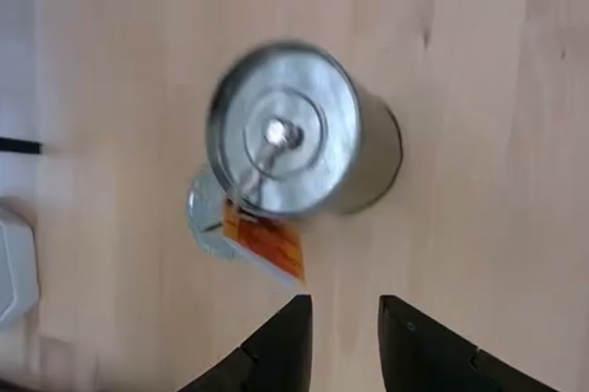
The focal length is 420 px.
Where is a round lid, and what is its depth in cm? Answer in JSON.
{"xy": [284, 124], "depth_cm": 18.3}
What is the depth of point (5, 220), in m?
0.349
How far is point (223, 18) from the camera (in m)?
0.288
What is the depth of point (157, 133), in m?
0.318
